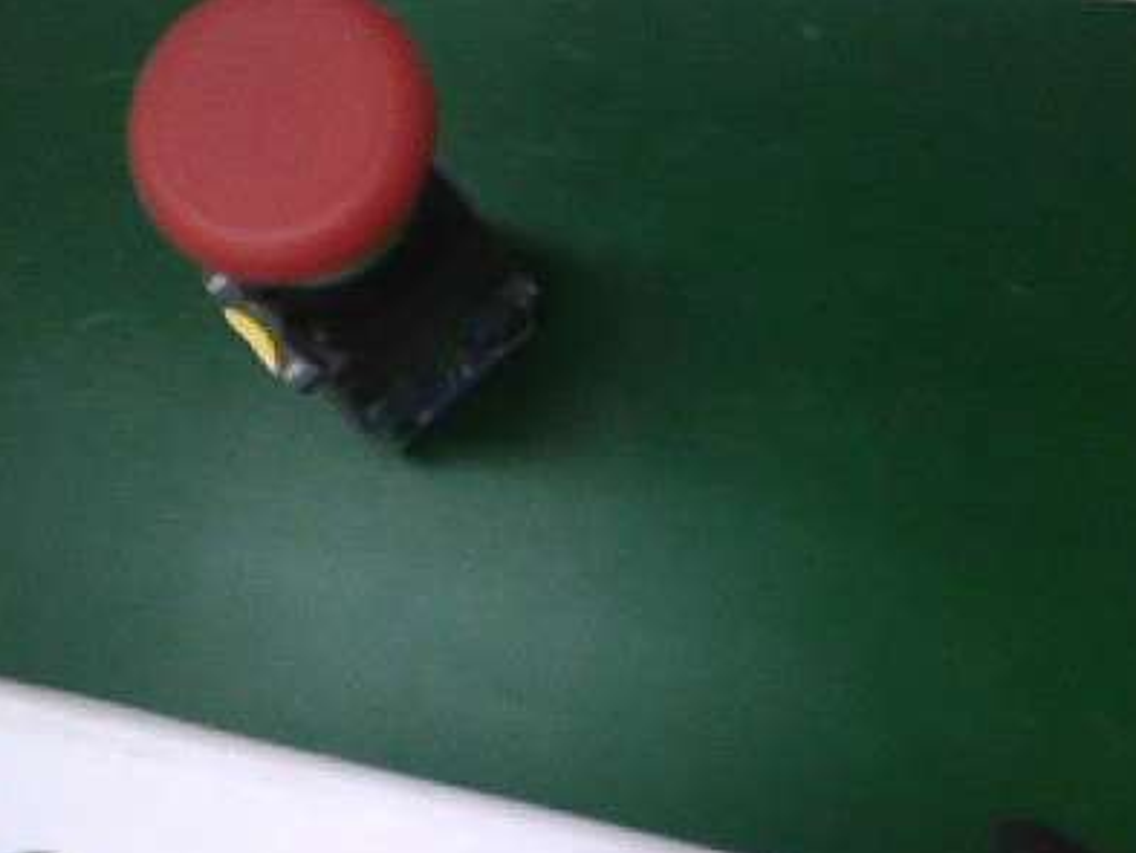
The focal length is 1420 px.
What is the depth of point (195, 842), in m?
0.304
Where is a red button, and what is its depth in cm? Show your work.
Pixel: (284, 102)
Endpoints: (131, 128), (435, 128)
Apparent size = 435 − 131 = 304 px
Real size ≈ 3.5 cm
Distance = focal length × real size ÷ apparent size = 1420 × 3.5 ÷ 304 = 16.3 cm
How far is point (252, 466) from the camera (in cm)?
24.3
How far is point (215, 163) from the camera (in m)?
0.160
